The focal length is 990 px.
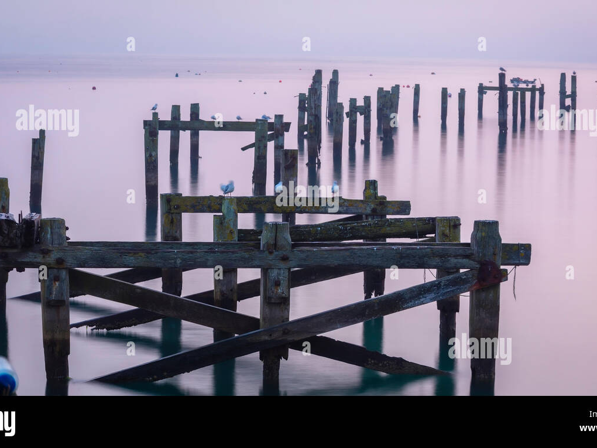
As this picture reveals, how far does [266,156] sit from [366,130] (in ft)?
46.7

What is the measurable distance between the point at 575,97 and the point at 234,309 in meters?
42.2

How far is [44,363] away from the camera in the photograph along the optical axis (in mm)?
9992

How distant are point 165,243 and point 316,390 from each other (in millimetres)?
1977

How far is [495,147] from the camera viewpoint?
3606cm

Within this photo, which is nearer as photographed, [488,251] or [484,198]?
[488,251]

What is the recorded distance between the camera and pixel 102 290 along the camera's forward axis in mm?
8273

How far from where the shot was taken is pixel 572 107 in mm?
49163

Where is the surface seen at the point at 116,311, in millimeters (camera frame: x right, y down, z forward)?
(-2146, 1034, 11691)

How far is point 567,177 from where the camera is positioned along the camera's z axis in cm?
2804

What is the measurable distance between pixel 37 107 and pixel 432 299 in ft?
150

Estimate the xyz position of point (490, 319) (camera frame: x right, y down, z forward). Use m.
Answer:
(1.59, 0.79, 8.20)

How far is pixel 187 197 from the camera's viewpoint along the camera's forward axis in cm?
1083

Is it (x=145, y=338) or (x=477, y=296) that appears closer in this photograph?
(x=477, y=296)

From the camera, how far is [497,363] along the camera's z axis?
10287mm

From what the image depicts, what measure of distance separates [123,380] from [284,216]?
584 cm

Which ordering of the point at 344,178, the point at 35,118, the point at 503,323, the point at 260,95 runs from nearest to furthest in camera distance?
the point at 503,323 < the point at 344,178 < the point at 35,118 < the point at 260,95

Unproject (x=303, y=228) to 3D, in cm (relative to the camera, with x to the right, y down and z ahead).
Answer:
(5, 4, 905)

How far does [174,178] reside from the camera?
996 inches

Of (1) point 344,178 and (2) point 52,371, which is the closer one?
(2) point 52,371

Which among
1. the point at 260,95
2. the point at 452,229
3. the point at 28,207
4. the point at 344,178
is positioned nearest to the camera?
the point at 452,229

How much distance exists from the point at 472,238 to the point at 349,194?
14.7 m

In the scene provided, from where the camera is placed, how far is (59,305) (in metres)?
8.06
